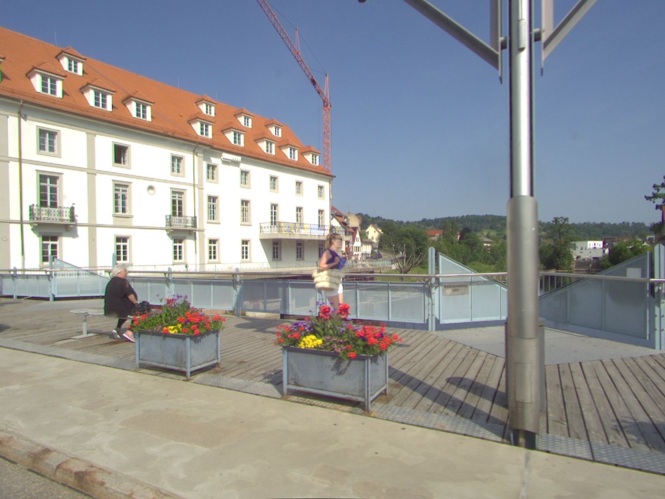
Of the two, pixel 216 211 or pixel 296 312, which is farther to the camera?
pixel 216 211

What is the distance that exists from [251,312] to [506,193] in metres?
7.19

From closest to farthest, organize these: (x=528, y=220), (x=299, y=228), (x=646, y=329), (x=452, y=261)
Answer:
1. (x=528, y=220)
2. (x=646, y=329)
3. (x=452, y=261)
4. (x=299, y=228)

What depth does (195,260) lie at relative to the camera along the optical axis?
33.2 m

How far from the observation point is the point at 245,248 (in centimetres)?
3822

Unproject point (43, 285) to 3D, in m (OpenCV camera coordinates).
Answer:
(-9.68, 1.16, 13.20)

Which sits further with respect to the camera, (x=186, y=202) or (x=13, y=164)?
(x=186, y=202)

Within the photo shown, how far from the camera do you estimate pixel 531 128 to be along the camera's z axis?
300cm

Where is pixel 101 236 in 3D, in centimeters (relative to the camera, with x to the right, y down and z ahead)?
(-1587, -87, 2732)

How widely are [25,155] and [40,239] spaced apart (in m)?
4.89

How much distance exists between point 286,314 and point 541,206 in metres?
6.55

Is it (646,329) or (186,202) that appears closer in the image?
(646,329)

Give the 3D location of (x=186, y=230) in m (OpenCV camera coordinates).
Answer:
(-11.84, -1.43, 32.63)

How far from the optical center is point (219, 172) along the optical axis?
35817 mm

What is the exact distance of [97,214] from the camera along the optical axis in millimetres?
27183

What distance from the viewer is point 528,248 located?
300cm

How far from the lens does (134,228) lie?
96.0 ft

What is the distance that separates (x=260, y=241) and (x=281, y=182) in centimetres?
666

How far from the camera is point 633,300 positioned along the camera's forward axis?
6.41 metres

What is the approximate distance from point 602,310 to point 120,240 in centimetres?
3231

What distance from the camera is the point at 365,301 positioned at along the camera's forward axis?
8069 mm

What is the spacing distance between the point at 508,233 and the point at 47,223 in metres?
28.9

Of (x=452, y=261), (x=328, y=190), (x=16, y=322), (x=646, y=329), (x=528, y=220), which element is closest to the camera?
(x=528, y=220)
